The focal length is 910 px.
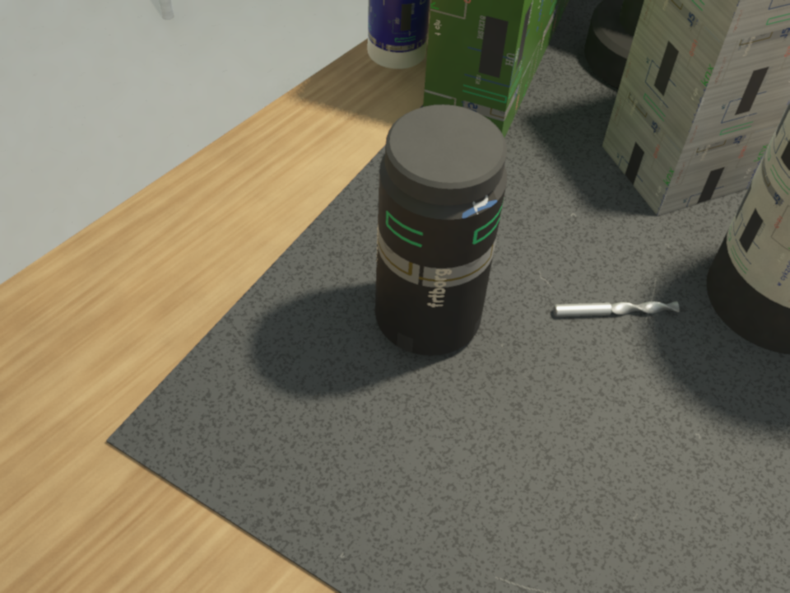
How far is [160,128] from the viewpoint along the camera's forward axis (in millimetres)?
1851

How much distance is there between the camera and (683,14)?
0.521 meters

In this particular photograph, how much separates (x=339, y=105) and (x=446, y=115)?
0.766 feet

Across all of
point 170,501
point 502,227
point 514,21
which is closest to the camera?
point 170,501

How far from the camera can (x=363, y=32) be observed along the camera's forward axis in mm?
2073

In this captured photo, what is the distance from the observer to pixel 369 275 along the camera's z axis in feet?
1.854

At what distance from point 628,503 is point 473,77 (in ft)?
0.950

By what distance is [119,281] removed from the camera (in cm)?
55.8

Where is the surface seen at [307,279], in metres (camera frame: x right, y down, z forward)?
(-0.054, -0.010, 0.561)

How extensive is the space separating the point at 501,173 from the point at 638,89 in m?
0.196

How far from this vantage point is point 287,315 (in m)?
0.544

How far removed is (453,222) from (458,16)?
0.194 meters

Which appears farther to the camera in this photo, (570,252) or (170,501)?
(570,252)

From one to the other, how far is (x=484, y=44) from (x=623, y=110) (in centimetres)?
10.6

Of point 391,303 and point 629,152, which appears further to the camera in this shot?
point 629,152

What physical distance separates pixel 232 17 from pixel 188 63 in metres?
0.188

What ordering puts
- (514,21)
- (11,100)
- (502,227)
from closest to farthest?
(514,21), (502,227), (11,100)

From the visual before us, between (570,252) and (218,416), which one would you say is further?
(570,252)

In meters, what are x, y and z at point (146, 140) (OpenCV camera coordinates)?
(-0.500, -0.313, 1.829)

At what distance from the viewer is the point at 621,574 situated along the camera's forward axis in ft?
1.485

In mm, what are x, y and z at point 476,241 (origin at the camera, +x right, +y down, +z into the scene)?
(41, -27, 453)

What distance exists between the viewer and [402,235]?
0.451 m

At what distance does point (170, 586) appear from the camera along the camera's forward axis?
0.443 meters
